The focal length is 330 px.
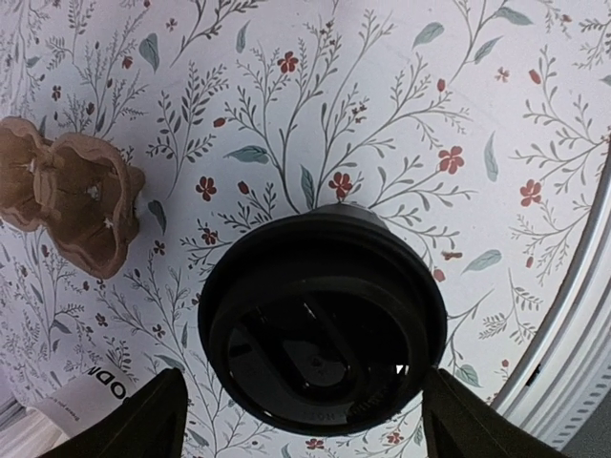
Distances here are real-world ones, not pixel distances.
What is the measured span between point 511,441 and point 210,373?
269 millimetres

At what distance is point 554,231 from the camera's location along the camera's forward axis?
0.184m

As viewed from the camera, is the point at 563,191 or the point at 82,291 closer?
the point at 563,191

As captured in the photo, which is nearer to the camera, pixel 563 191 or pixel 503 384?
pixel 563 191

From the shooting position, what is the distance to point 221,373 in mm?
99

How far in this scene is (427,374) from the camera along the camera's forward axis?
9.2 cm

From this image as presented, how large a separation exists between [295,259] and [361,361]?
0.037 metres

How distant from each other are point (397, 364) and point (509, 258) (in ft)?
0.509

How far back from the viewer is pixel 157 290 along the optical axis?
258mm

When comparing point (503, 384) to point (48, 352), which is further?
point (48, 352)

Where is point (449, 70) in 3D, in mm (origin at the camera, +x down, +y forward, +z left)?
(-98, 177, -93)

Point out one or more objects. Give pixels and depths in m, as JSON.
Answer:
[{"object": "lid", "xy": [323, 320], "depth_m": 0.089}]

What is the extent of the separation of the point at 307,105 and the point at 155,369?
28.3cm

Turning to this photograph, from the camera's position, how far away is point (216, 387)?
0.892 feet

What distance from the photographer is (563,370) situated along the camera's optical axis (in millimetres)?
202

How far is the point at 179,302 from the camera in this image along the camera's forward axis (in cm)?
25.6

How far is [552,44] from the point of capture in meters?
0.155

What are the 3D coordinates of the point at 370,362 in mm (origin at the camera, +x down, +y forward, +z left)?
(42, 93, -21)
